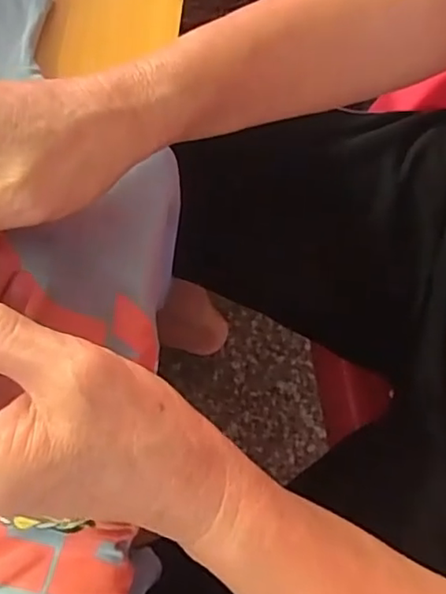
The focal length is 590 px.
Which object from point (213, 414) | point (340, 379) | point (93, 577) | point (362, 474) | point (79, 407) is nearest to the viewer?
point (79, 407)

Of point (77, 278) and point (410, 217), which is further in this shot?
point (410, 217)

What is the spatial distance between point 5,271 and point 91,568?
4.99 inches

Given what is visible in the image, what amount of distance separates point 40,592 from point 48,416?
9.0cm

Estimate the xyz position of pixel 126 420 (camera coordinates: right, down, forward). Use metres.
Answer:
(-0.034, 0.040, 0.205)

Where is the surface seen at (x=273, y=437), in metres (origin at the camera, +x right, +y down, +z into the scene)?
(0.056, 0.173, 0.819)

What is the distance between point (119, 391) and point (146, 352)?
76mm

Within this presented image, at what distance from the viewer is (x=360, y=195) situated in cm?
40.8

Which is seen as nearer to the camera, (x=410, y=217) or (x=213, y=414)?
(x=410, y=217)

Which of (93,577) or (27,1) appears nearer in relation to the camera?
(93,577)

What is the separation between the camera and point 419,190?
41.6 cm

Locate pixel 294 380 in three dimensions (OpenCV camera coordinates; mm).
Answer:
(86, 102, 837)

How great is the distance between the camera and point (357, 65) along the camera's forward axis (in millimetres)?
301

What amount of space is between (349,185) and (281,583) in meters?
0.254

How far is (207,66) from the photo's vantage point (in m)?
0.242

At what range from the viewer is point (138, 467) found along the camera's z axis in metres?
0.207

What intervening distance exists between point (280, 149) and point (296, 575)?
25.3cm

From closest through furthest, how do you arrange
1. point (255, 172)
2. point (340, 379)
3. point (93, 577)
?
point (93, 577) < point (255, 172) < point (340, 379)

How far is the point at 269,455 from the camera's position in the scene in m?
0.809

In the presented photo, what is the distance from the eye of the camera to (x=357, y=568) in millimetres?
252

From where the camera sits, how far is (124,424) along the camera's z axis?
20.5 cm

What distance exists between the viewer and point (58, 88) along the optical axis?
214 mm

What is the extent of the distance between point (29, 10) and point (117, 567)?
0.922 ft
